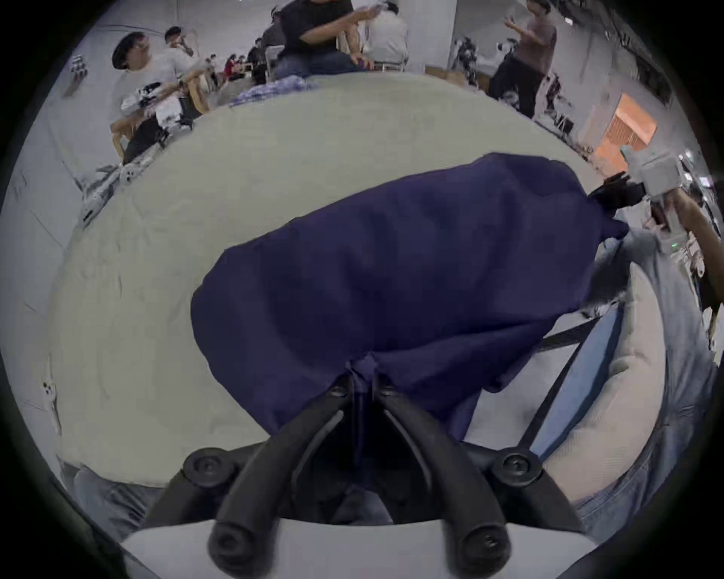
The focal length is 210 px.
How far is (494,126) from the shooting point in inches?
14.26
